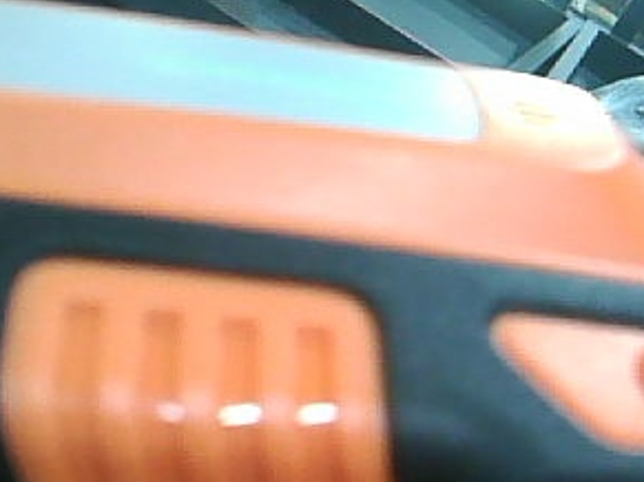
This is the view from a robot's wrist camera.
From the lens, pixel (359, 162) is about 0.074 meters away.
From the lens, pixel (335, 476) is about 0.057 meters away.
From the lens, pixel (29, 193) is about 0.066 meters away.
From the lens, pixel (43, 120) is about 0.073 meters away.
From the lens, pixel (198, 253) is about 0.064 meters away.
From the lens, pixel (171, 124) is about 0.075 meters away.
